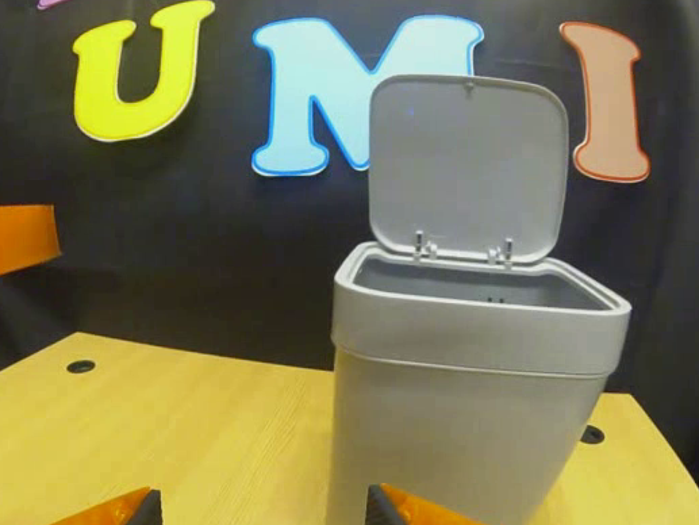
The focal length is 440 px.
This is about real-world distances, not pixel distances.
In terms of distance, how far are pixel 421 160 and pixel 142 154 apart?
495mm

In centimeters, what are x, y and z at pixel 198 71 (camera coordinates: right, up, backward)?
(-22.8, 36.5, -61.1)

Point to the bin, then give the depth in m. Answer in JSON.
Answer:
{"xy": [475, 355], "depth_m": 0.243}

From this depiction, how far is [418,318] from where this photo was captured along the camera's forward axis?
249mm

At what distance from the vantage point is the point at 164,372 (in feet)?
2.097

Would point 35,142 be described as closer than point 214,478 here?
No

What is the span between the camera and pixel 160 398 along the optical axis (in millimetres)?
551

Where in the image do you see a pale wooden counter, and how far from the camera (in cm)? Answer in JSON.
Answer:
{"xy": [207, 448], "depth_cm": 44.3}

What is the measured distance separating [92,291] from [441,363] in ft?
2.428

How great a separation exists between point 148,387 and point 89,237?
35.5 centimetres

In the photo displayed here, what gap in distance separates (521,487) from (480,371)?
0.122 m

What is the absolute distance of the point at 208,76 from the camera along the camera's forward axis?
61.1 centimetres

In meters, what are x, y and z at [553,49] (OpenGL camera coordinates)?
(0.332, 0.377, -0.533)

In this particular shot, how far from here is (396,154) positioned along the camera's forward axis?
0.399 metres

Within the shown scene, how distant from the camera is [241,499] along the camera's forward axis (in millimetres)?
353

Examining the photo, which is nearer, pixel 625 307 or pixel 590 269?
pixel 625 307

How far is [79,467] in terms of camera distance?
35.0 centimetres

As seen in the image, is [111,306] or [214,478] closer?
[214,478]

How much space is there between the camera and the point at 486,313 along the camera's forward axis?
237 millimetres
